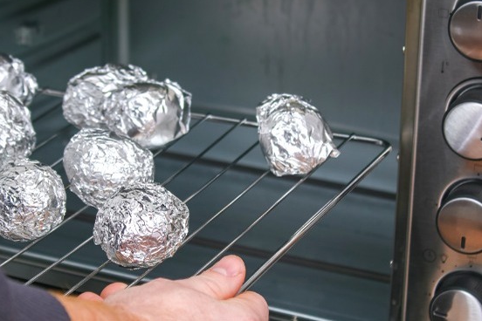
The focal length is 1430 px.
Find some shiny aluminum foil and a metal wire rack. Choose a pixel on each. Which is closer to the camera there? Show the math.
Shiny aluminum foil: at (141, 226), depth: about 95.1 cm
Metal wire rack: at (175, 163), depth: about 132.7 cm
Depths: 95.1 < 132.7
Closer: shiny aluminum foil
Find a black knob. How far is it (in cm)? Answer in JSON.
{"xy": [481, 121], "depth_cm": 92.2}
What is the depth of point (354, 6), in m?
1.275
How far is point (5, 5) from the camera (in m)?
1.280
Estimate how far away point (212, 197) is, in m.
1.262
